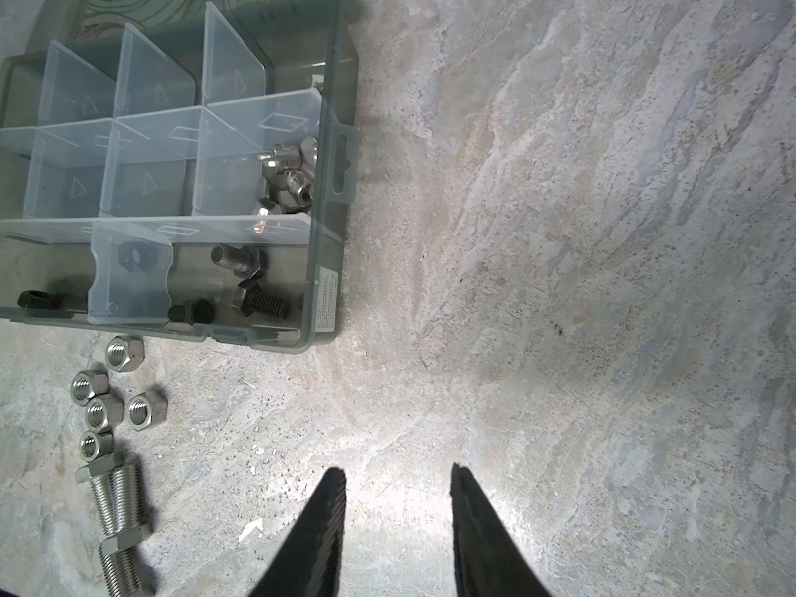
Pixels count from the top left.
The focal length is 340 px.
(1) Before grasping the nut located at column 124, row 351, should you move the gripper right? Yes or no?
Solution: no
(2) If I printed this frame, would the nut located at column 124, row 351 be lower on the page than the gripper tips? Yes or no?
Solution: no
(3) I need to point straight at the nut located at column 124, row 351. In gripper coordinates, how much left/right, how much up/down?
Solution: left by 8.3in / down by 2.7in
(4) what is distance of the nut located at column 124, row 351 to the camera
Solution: 10.4in
